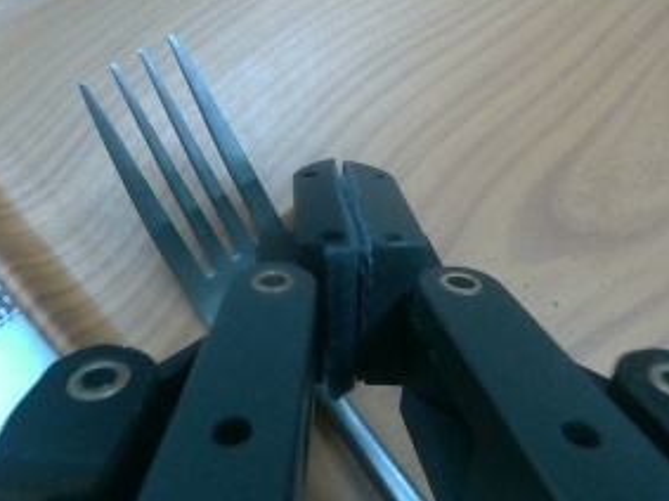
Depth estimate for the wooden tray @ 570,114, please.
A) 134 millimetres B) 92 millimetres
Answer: A) 134 millimetres
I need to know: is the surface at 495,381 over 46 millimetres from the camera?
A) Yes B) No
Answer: A) Yes
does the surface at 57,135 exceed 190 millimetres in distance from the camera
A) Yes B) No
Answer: B) No
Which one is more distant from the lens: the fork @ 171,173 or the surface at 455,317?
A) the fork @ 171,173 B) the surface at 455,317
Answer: A) the fork @ 171,173
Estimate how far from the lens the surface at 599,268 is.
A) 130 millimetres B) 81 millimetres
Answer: A) 130 millimetres
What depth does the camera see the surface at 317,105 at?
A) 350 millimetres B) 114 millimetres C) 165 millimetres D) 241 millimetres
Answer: B) 114 millimetres
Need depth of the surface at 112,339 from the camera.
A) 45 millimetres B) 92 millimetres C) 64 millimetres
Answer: B) 92 millimetres
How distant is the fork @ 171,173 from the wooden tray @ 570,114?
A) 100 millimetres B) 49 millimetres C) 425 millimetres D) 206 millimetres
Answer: A) 100 millimetres
